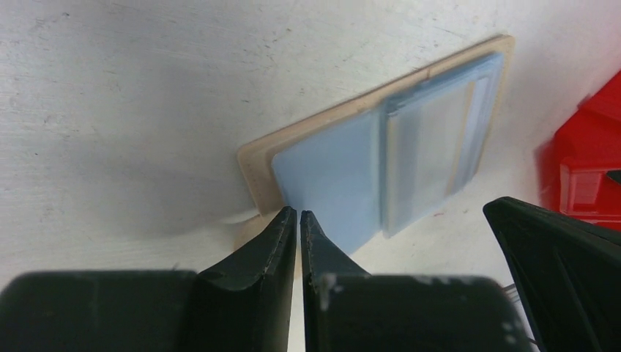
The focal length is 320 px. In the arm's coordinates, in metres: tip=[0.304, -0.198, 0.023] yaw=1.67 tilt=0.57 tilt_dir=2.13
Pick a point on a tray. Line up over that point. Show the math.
Tray: pixel (586, 158)
Going straight down, the gripper lands at: (289, 205)
Gap right in the picture ≈ 0.254 m
Gap up in the picture ≈ -0.036 m (measured parallel to the ground, though from here the point appears above the landing spot)
Picture right, in the arm's axes = (cos(yaw), sin(yaw)) = (cos(1.67), sin(1.67)) = (-0.099, 0.995)
Picture up, in the arm's axes = (-sin(yaw), cos(yaw)) = (-0.995, -0.099)
Move = gap right · picture right + gap up · picture up = 0.254 · (-0.099, 0.995) + (-0.036) · (-0.995, -0.099) = (0.011, 0.256) m
New position = tip + move = (0.304, -0.198) + (0.011, 0.256) = (0.315, 0.058) m
Length of the move = √(0.011² + 0.256²) = 0.256 m
Lined up before the move (within 0.02 m)? 0.256 ≥ 0.02, so no
